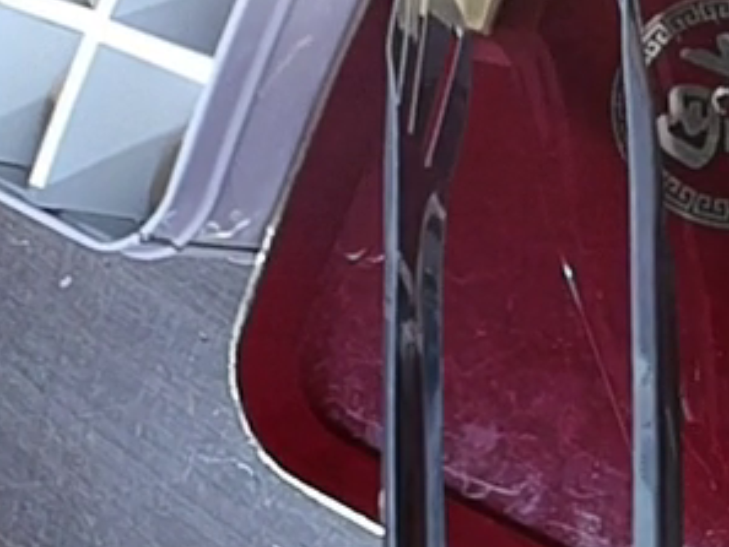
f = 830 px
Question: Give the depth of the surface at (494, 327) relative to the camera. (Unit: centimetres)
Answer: Roughly 19.1 cm from the viewpoint.

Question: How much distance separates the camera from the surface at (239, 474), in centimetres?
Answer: Its depth is about 22.3 cm.

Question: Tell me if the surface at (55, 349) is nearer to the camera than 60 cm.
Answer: yes

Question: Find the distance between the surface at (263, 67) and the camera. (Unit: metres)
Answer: Depth: 0.172 m.

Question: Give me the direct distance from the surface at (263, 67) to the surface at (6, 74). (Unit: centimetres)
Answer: The distance is about 9.0 cm.

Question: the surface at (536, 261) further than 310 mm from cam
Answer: no

